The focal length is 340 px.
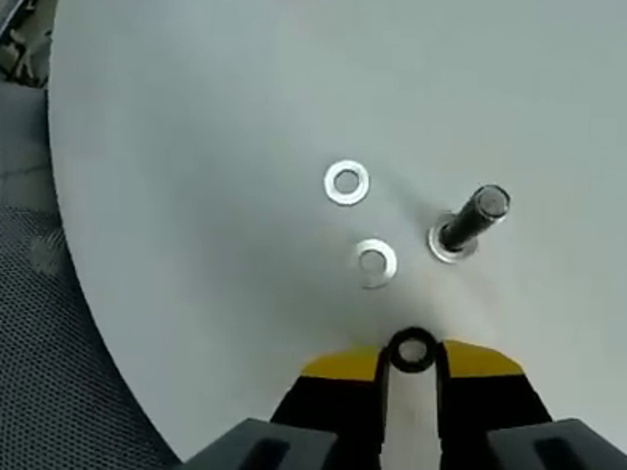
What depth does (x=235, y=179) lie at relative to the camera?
0.501ft

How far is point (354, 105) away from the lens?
14.5 centimetres

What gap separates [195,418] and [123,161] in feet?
0.46

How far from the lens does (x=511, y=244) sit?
119mm

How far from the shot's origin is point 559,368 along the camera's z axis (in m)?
0.11

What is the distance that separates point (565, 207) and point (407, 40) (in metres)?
0.11

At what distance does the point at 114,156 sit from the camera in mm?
178

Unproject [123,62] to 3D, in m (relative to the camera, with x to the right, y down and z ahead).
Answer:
(-0.148, -0.115, 0.196)

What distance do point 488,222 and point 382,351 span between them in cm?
5.6

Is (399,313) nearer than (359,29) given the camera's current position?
Yes

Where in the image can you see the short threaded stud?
(468, 222)

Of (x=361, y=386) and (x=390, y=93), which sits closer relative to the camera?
(x=361, y=386)

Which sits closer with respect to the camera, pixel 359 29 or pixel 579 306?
pixel 579 306

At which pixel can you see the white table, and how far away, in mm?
(615,88), 114 mm

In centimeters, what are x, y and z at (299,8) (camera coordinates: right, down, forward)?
(-1.6, -13.0, 16.6)

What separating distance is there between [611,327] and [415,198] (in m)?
0.11

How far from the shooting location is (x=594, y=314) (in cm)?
10.5

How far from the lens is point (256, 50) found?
16.6cm

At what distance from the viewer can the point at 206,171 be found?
0.517 feet

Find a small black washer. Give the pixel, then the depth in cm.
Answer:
(396, 351), 12.2 cm
